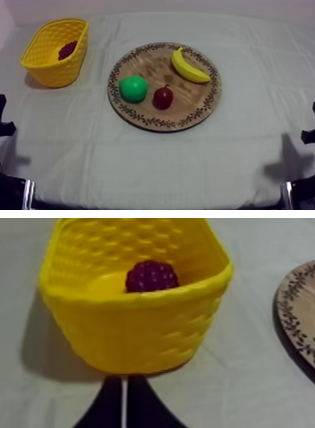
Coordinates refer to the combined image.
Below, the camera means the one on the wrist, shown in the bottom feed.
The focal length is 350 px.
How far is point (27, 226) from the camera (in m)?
0.676
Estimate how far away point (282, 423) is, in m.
0.304
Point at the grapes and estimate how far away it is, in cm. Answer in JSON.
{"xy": [152, 275], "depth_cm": 42.8}
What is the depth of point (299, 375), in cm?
34.8
